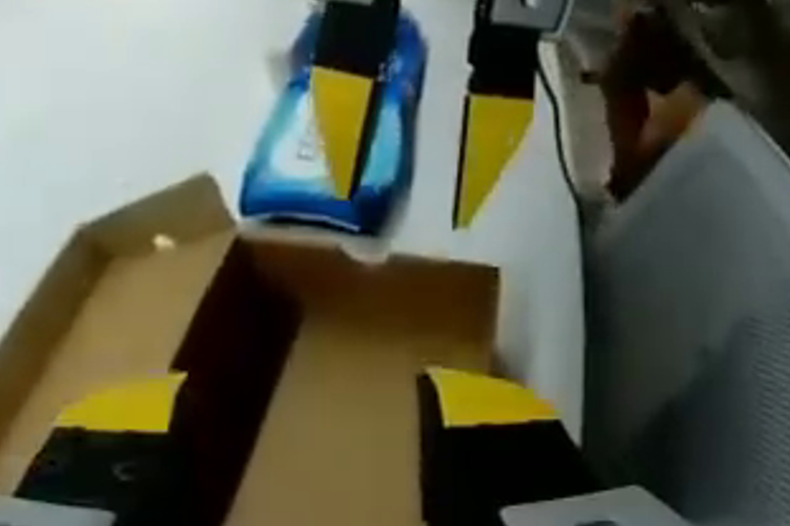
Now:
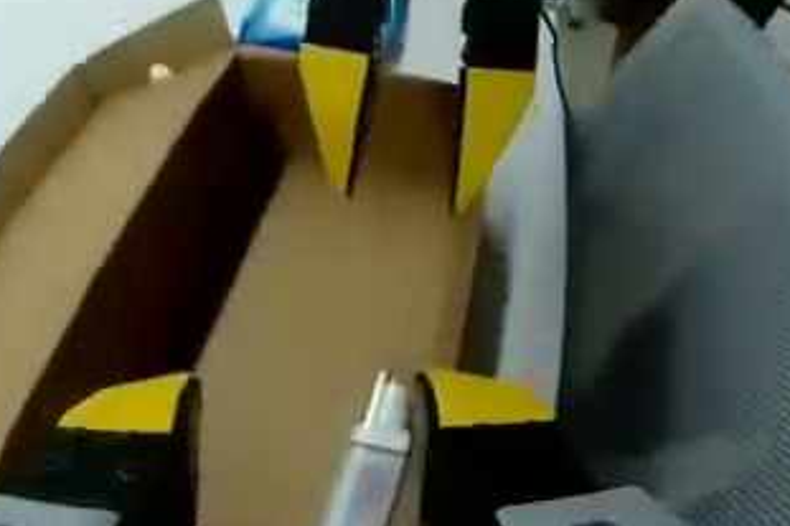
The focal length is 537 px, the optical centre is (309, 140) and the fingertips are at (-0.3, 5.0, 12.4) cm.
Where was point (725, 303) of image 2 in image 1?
[735, 398]
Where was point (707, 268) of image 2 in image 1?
[718, 365]
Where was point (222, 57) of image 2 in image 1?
[225, 237]
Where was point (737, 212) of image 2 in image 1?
[744, 306]
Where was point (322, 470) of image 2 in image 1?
out of view
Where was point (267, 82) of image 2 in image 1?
[274, 257]
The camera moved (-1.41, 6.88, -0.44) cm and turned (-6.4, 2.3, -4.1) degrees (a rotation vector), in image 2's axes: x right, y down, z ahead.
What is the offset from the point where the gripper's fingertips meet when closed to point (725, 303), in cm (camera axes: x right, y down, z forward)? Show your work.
Same point in image 1: (735, 398)
Lens distortion: too large to triangulate
Estimated depth ≈ 20.0 cm
Right of the camera ≈ 20.9 cm
Down from the camera ≈ 8.2 cm
Offset = (right, down, depth) - fingertips = (20.9, 8.2, 20.0) - (-0.3, 5.0, 12.4) = (21.2, 3.2, 7.6) cm
Is that point where the fingertips would close? no
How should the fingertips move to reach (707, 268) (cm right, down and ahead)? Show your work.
Same point in image 1: (718, 365)
Lens distortion: too large to triangulate
Estimated depth ≈ 22.1 cm
Right of the camera ≈ 21.1 cm
Down from the camera ≈ 6.8 cm
Offset = (right, down, depth) - fingertips = (21.1, 6.8, 22.1) - (-0.3, 5.0, 12.4) = (21.4, 1.8, 9.7) cm
Is that point where the fingertips would close? no
